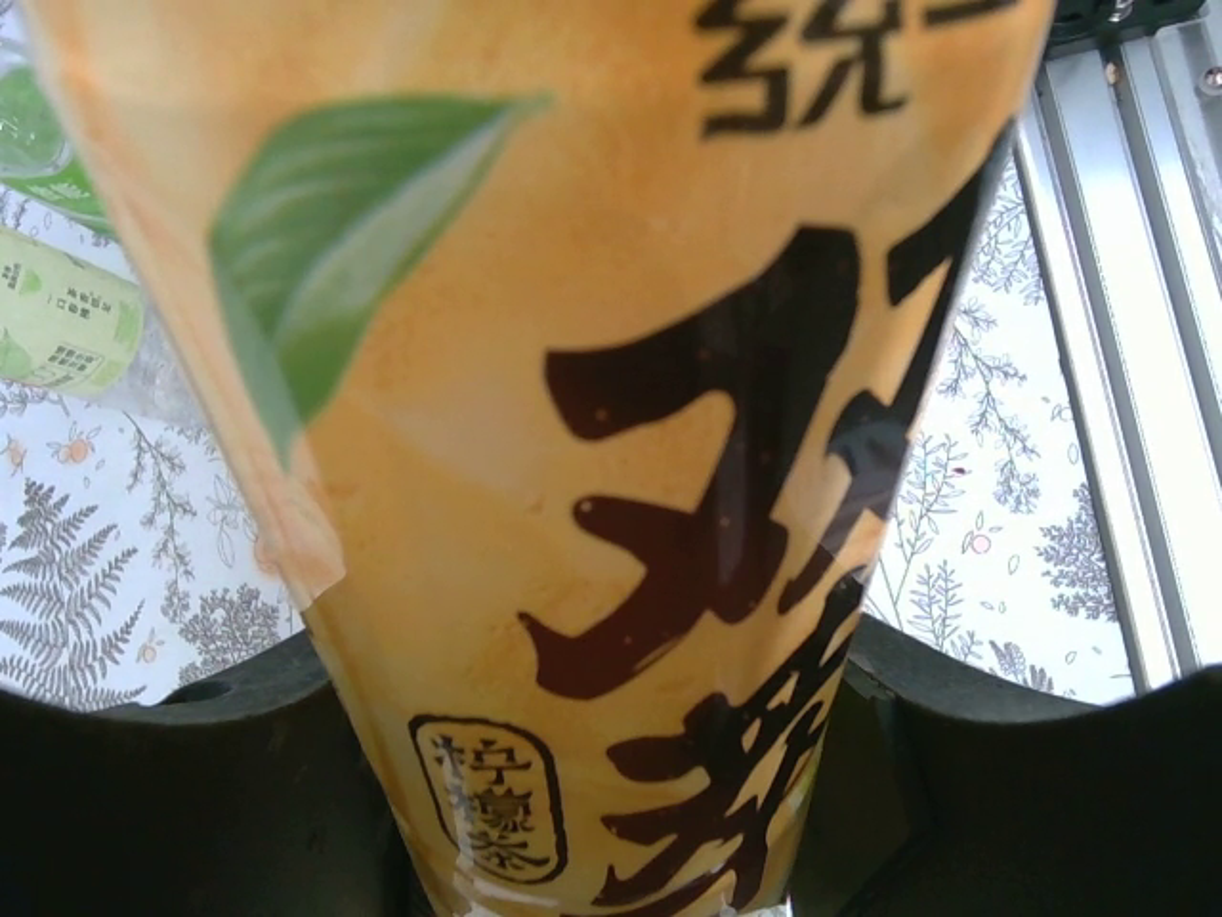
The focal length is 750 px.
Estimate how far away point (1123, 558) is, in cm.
29.1
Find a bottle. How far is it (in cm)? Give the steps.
Location: (83, 335)
Edges: (83, 396), (116, 278)
Size in the image = √((116 - 83)² + (396 - 278)²) = 123 px
Actual size ≈ 5.3 cm
Distance from the camera = focal length · actual size / size in the image = 750 · 5.3 / 123 = 32.3 cm
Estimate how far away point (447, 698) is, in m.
0.065
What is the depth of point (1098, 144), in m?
0.319
